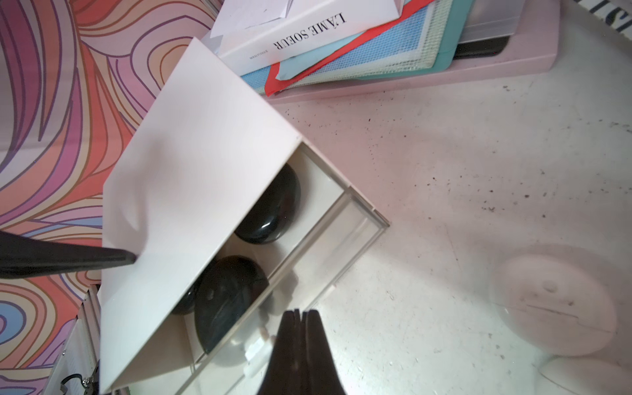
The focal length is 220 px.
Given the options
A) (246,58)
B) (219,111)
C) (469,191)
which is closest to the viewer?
(219,111)

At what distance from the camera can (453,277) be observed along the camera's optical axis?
0.535ft

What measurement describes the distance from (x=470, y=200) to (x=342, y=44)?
19.5cm

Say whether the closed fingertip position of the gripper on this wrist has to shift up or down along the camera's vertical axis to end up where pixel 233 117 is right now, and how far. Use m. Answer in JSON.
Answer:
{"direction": "up", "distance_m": 0.089}

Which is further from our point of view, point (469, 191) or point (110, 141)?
point (110, 141)

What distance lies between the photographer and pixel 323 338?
75 millimetres

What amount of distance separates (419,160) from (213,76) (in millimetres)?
175

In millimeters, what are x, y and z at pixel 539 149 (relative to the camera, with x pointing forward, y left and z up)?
(156, -166, 31)

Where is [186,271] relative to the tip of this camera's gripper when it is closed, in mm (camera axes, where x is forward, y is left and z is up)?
(6, 55, 19)

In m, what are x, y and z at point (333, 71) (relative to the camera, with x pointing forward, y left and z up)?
(0.240, -0.030, 0.127)

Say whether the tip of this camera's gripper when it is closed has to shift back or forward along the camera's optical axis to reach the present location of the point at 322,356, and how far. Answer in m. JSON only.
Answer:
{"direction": "back", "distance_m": 0.028}

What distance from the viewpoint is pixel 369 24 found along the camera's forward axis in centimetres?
21.9

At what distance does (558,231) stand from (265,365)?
20.2 cm

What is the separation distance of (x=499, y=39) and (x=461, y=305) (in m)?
0.188

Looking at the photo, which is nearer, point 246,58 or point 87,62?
point 246,58

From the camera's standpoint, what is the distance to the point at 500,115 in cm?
17.4

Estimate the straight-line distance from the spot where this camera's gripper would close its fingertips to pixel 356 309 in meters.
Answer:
0.116

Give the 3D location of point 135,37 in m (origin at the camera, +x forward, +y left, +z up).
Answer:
(0.475, 0.365, 0.321)

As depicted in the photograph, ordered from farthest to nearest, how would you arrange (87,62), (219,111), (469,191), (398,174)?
1. (87,62)
2. (398,174)
3. (469,191)
4. (219,111)

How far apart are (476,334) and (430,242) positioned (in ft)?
0.200

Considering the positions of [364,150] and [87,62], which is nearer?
[364,150]

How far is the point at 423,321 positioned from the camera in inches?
6.53

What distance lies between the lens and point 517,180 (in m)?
0.158

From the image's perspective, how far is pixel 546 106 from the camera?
161 millimetres

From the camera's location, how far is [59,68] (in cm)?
40.8

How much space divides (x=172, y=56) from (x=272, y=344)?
0.638 metres

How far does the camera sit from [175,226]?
0.380 ft
